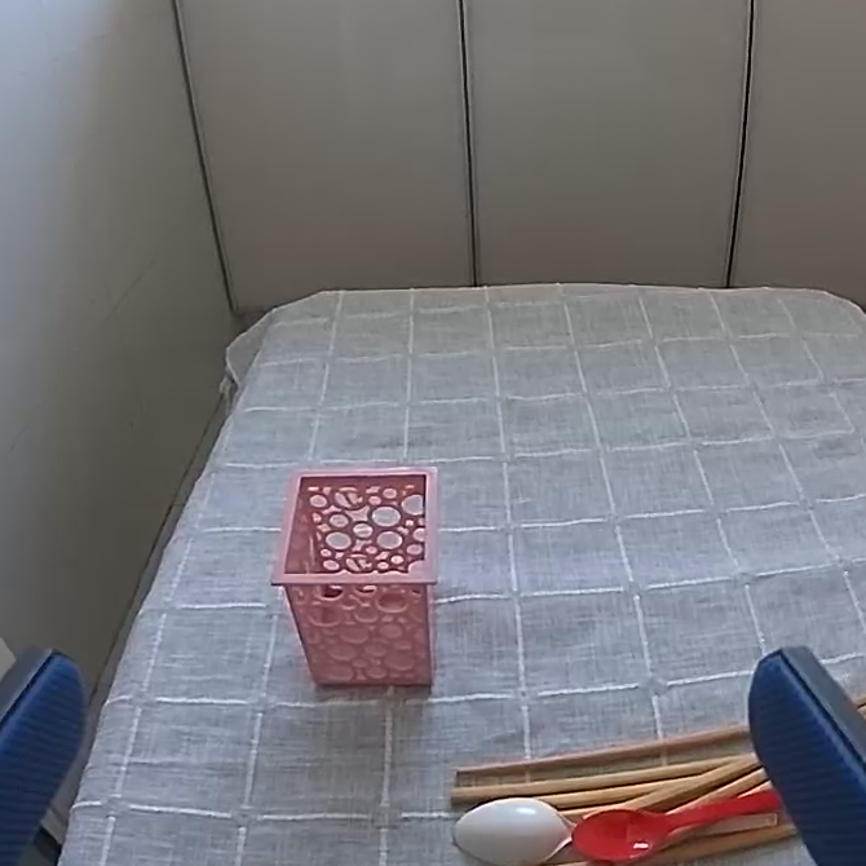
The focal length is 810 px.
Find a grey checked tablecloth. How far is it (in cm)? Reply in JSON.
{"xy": [579, 445], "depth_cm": 58.7}
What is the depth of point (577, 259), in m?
1.15
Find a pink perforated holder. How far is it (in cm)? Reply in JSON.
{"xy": [362, 582], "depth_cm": 36.4}
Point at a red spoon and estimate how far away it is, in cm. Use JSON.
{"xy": [655, 826], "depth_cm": 32.9}
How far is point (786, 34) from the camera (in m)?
0.91
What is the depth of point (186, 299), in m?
1.07
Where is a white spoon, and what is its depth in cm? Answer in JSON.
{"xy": [512, 834], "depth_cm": 34.3}
